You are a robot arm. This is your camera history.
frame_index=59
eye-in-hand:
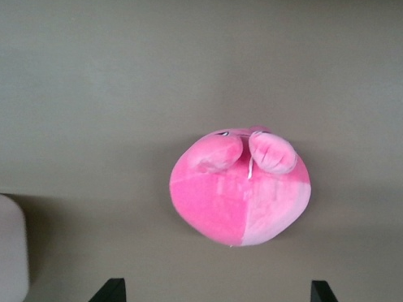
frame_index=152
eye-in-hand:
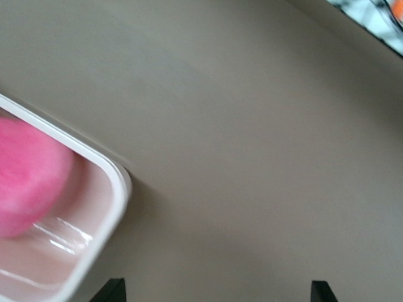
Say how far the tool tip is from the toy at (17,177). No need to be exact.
About 0.44m.
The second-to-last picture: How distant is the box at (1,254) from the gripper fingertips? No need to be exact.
About 0.43m.
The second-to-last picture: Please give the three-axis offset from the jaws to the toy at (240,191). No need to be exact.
Right by 0.01m; up by 0.02m; forward by 0.20m.
